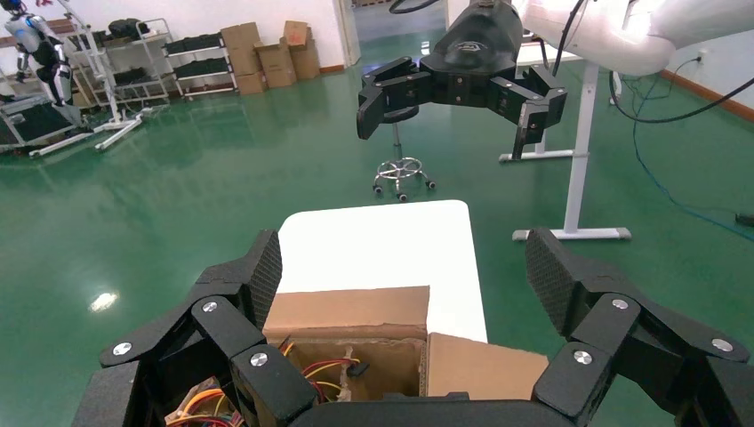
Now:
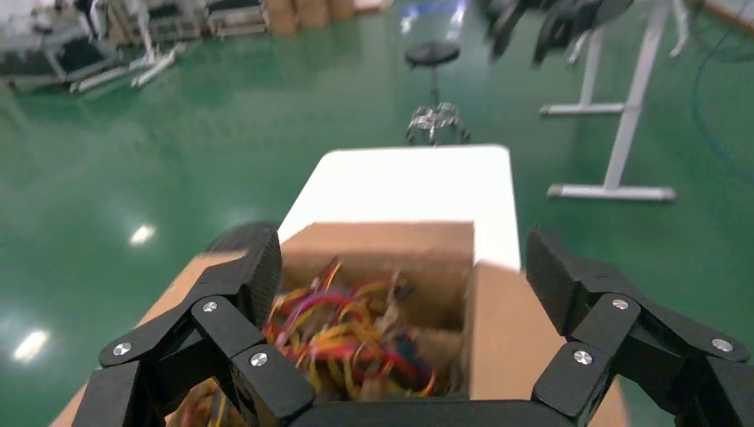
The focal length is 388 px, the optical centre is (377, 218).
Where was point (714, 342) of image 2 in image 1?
on the gripper
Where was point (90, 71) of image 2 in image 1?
[51, 136]
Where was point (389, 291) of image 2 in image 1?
[343, 368]
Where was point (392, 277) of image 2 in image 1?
[346, 352]
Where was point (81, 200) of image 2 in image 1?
[35, 270]
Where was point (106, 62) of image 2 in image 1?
[69, 127]
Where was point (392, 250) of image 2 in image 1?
[346, 324]
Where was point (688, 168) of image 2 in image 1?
[639, 207]
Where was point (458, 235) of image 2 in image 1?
[413, 301]
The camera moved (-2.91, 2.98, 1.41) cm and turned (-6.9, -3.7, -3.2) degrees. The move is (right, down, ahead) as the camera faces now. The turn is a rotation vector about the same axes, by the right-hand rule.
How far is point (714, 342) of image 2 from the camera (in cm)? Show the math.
Match in image 1: it moves with the camera, so can't triangulate
Estimated depth ≈ 9.2 cm
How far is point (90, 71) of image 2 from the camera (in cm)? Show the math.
Match in image 1: (51, 136)
Lens distortion: small
Without the rotation = (51, 136) rotated by (6.9, 3.7, 3.2) degrees = (87, 74)
Parallax in x = 87 − 90 = -3 px, too small to triangulate
Estimated depth ≈ 403.0 cm
